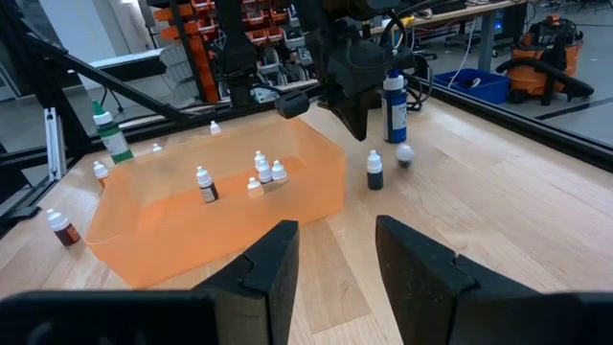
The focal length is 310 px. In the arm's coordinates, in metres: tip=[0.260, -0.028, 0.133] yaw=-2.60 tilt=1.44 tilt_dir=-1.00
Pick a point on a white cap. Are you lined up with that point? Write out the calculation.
White cap: at (56, 219)
Spot straight below the gripper: below the image
Gap right in the image ≈ -0.333 m
Gap up in the image ≈ 0.207 m
Image right, in the arm's axes = (cos(yaw), sin(yaw)) = (cos(-2.60), sin(-2.60)) = (-0.857, -0.516)
Image up, in the arm's axes = (-sin(yaw), cos(yaw)) = (0.516, -0.857)
Move = gap right × image right + gap up × image up = -0.333 × (-0.857, -0.516) + 0.207 × (0.516, -0.857) = (0.392, -0.006) m
Goal = tip + move = (0.260, -0.028) + (0.392, -0.006) = (0.652, -0.034) m
Length of the move = √(0.392² + (-0.006)²) = 0.392 m
Lined up (within 0.02 m)? 0.392 ≥ 0.02, so no
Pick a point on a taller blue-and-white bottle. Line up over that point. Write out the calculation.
Taller blue-and-white bottle: at (395, 91)
Spot straight below the gripper: below the image
Gap right in the image ≈ 0.099 m
Gap up in the image ≈ 0.339 m
Image right, in the arm's axes = (cos(yaw), sin(yaw)) = (cos(-2.60), sin(-2.60)) = (-0.857, -0.516)
Image up, in the arm's axes = (-sin(yaw), cos(yaw)) = (0.516, -0.857)
Move = gap right × image right + gap up × image up = 0.099 × (-0.857, -0.516) + 0.339 × (0.516, -0.857) = (0.090, -0.342) m
Goal = tip + move = (0.260, -0.028) + (0.090, -0.342) = (0.350, -0.370) m
Length of the move = √(0.090² + (-0.342)²) = 0.354 m
Already lined up (within 0.02 m)? 0.354 ≥ 0.02, so no
